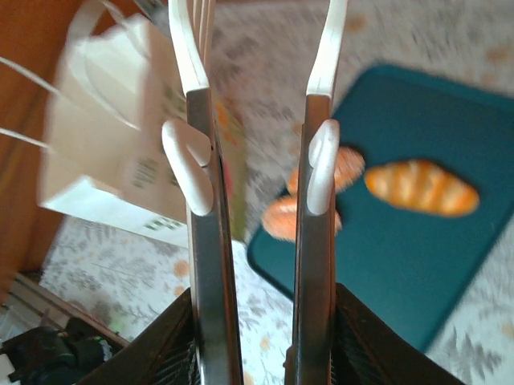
<question>Lateral shift needed to align the end effector with the tray near (450, 265)? Round it.</question>
<answer>right 23 centimeters</answer>
<question>how far forward along the gripper's axis is the tray near (450, 265) relative to the finger tips
Round it.</question>
<answer>about 23 centimeters</answer>
